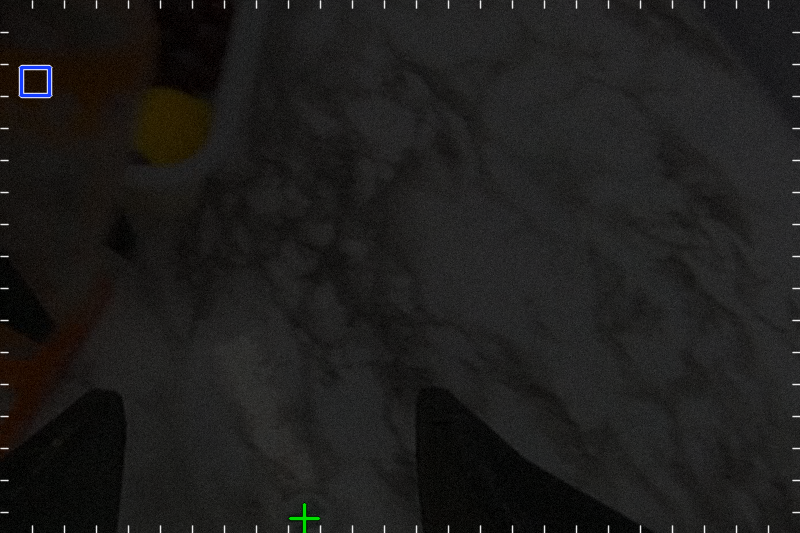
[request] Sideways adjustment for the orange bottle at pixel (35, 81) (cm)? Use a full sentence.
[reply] I need to move sideways to line up with the orange bottle at pixel (35, 81), and the move is 6.5 centimetres left.
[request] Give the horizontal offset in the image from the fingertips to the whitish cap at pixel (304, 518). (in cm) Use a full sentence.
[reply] The horizontal offset in the image from the tool tip to the whitish cap at pixel (304, 518) is 0.7 centimetres right.
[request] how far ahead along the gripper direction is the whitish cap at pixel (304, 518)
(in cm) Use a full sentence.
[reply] For the fingertips to be even with the whitish cap at pixel (304, 518), the arm must advance 14.0 centimetres.
